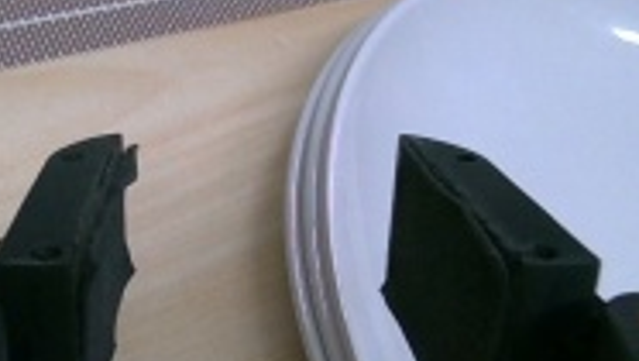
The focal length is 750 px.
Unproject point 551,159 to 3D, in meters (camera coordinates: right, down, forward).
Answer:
(0.065, -0.006, 0.227)

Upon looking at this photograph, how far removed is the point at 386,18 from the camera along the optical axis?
194mm

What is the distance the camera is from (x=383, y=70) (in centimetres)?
19.4

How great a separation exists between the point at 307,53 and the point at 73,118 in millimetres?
73

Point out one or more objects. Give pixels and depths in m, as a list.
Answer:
- plate (637, 146): 0.243 m

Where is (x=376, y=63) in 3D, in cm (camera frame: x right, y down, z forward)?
(1.3, -2.9, 19.1)

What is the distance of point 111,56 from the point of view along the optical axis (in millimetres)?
187

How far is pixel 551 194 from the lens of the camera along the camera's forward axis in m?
0.222

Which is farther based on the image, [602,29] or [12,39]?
[602,29]

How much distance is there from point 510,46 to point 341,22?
50 millimetres

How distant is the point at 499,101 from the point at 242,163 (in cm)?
8.2

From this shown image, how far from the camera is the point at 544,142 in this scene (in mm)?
228

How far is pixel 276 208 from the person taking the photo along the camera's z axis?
0.185 metres

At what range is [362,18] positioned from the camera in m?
0.232

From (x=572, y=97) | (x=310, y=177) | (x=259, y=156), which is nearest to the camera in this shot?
(x=310, y=177)

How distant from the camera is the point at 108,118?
0.585 feet

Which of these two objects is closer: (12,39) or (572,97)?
(12,39)

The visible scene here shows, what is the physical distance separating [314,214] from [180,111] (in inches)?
1.90
